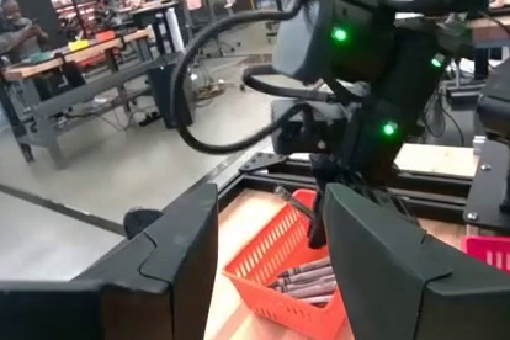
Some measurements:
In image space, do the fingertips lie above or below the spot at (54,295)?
above

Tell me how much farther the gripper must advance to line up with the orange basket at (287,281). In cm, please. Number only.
23.5

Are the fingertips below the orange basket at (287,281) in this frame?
no

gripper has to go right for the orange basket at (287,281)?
yes

